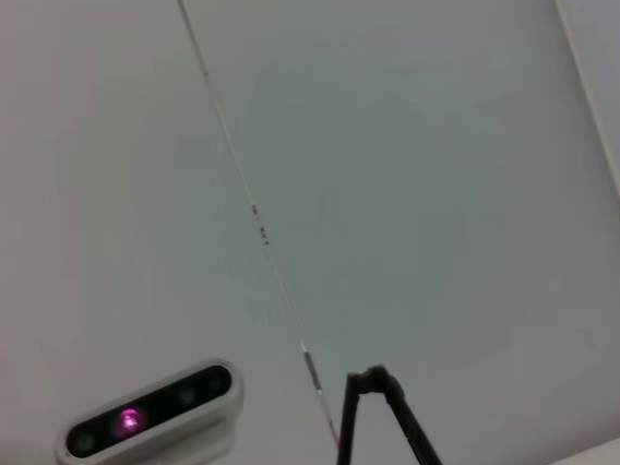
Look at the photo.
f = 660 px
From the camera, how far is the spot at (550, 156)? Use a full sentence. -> The z-distance from the camera to the spot at (550, 156) is 742mm.
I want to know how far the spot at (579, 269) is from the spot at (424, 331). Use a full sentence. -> The spot at (579, 269) and the spot at (424, 331) sit about 191mm from each other.
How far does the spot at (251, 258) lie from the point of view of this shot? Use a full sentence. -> Relative to the camera, the spot at (251, 258) sits at a depth of 709mm.
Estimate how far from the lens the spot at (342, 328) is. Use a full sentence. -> In this image, the depth of the spot at (342, 328) is roughly 723mm.
